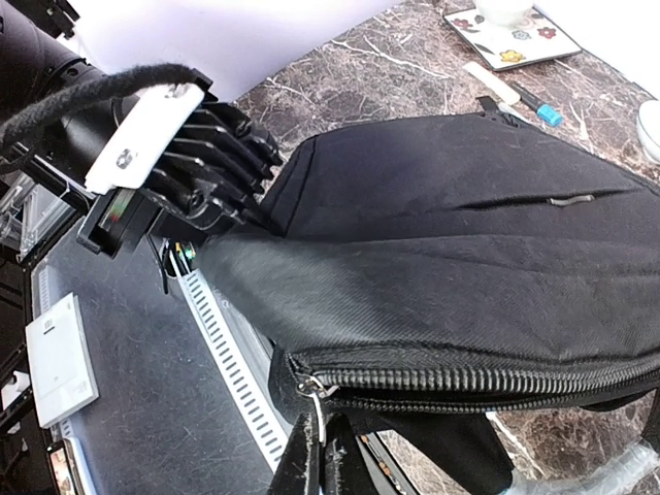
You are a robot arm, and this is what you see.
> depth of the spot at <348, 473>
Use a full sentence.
The spot at <348, 473> sits 6.3cm from the camera.
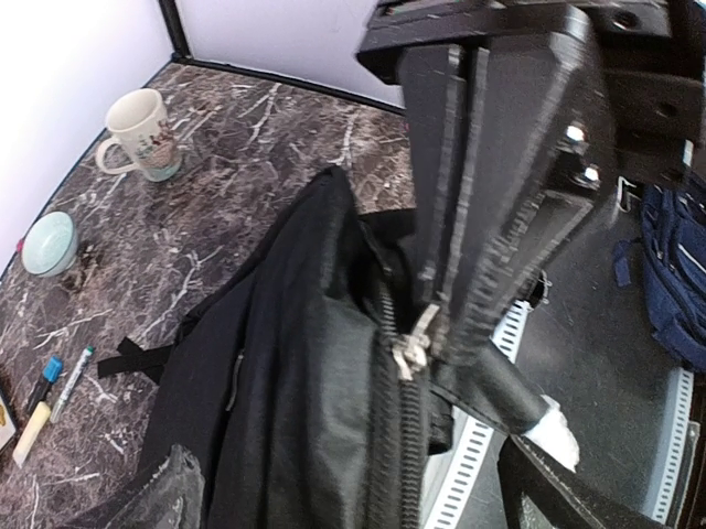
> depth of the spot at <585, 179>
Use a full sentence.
The spot at <585, 179> sits 8.7cm from the camera.
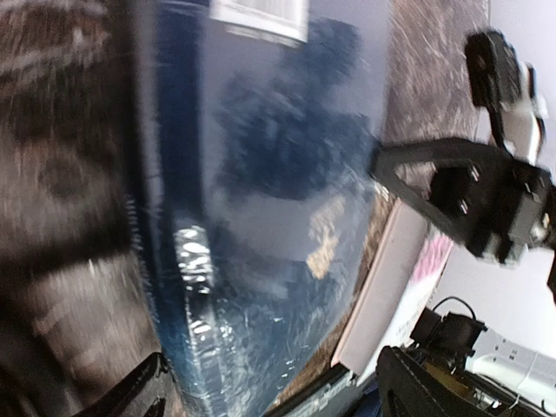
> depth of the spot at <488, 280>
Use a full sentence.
The spot at <488, 280> sits 54.2cm from the camera.
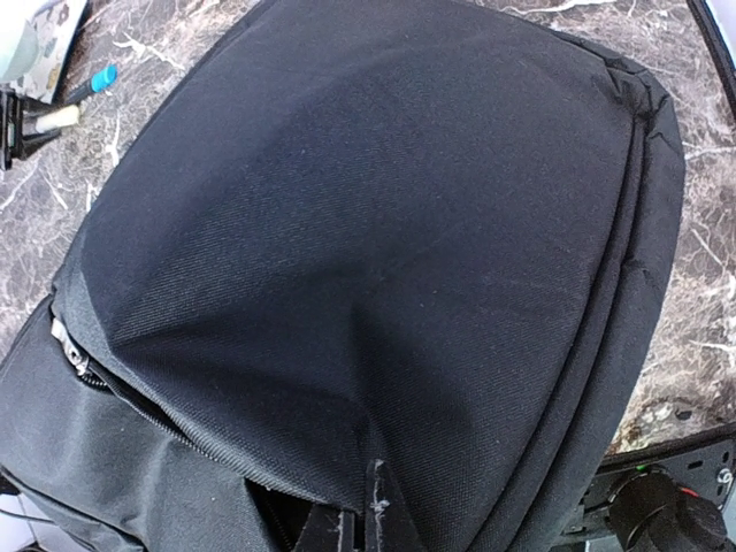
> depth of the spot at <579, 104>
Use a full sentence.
The spot at <579, 104> sits 20.6cm from the camera.
